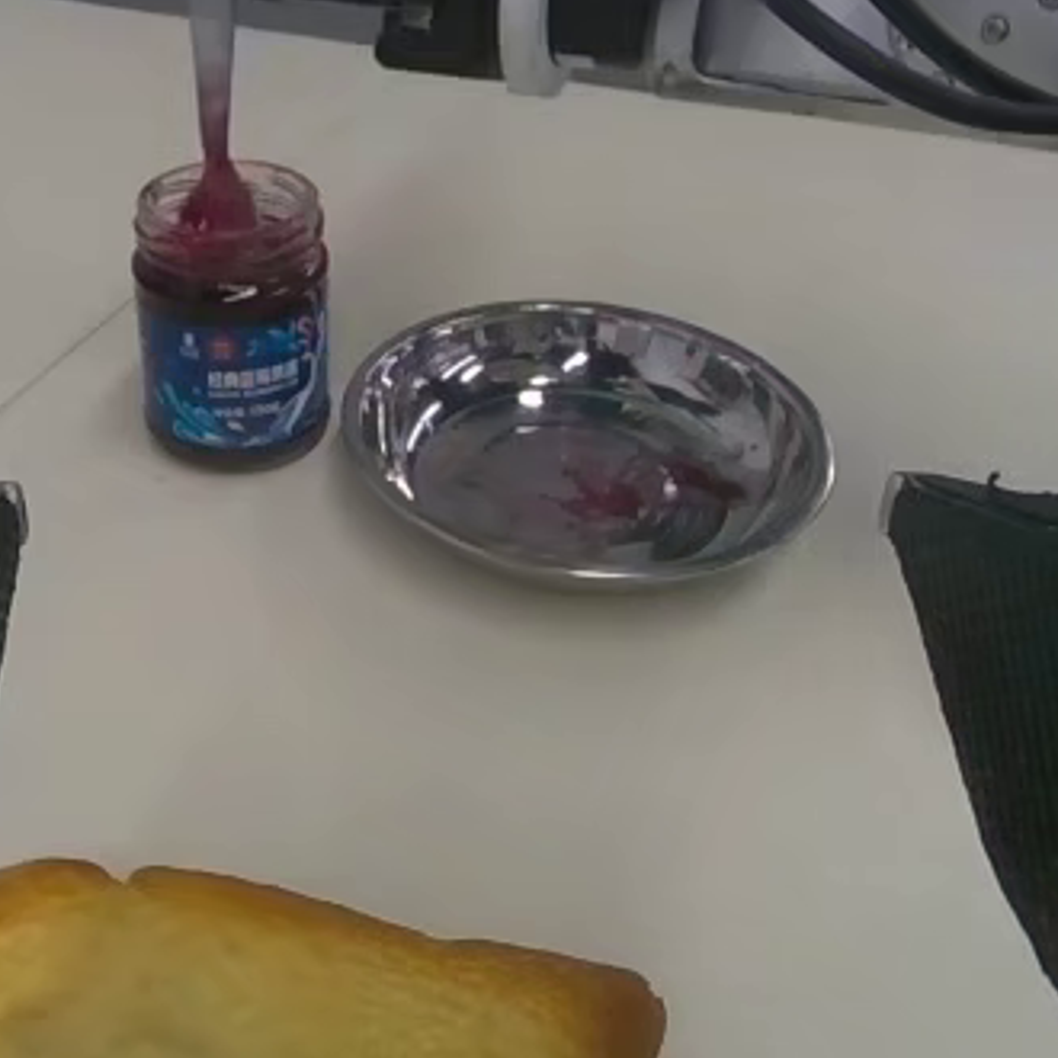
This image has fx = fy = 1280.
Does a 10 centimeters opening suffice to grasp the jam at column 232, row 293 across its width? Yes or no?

yes

